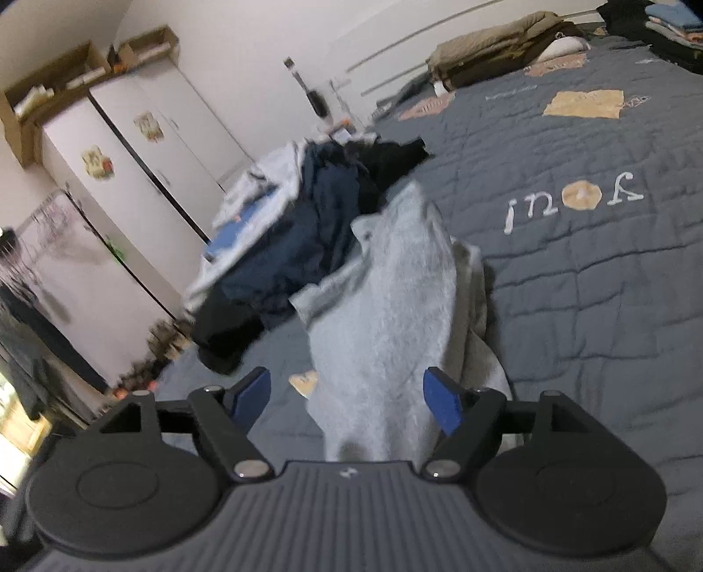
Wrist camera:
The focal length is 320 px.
Question: I want the one farther from the camera, the surface at [274, 421] or the surface at [471, 108].
Answer: the surface at [471, 108]

Question: If you measured from the camera, would the surface at [227, 117] or the surface at [385, 104] be closer?
Answer: the surface at [385, 104]

Question: Estimate the camera's range to the surface at [199, 175]. In metres, please.
Answer: 1.97 metres

